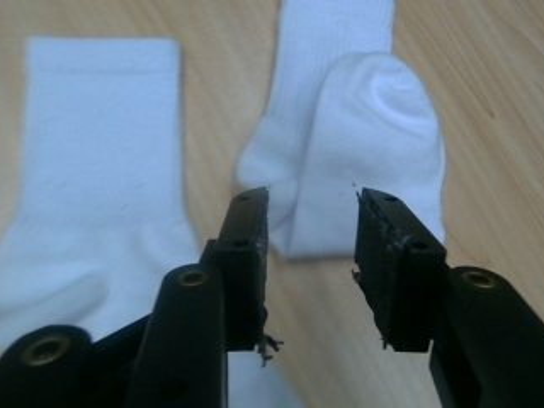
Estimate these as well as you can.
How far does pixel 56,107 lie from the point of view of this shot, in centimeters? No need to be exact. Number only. 18
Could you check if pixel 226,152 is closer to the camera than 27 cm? Yes
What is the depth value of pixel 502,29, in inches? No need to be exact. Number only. 10
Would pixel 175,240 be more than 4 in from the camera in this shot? Yes
